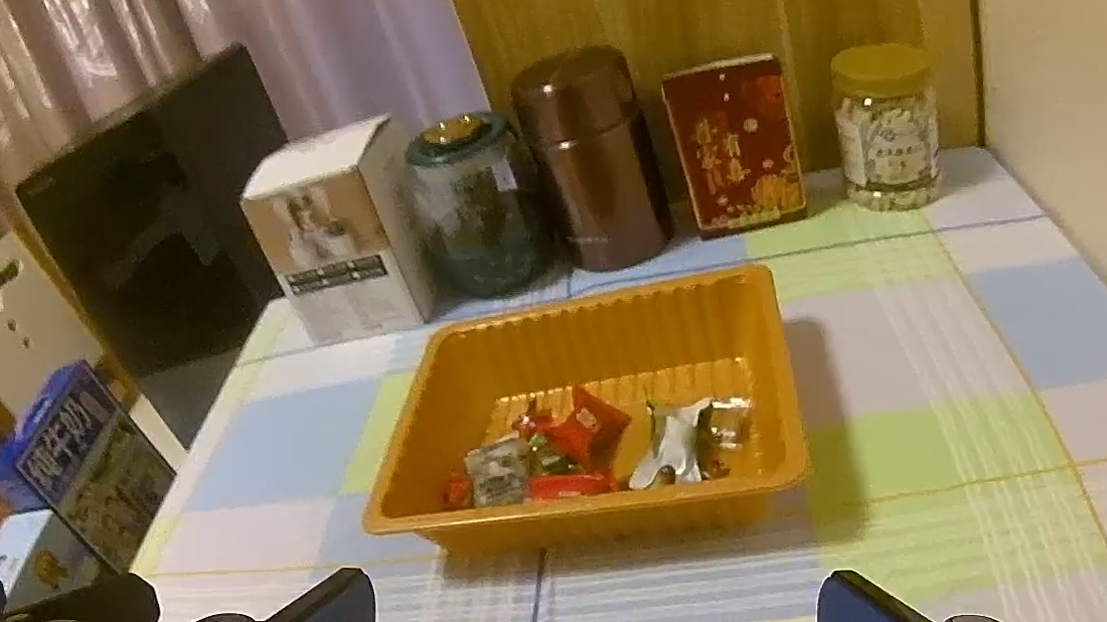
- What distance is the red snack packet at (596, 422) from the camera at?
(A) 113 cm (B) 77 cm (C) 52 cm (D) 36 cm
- C
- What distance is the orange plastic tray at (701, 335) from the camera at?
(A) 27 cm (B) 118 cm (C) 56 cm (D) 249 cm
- C
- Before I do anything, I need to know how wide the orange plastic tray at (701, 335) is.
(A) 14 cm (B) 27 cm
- B
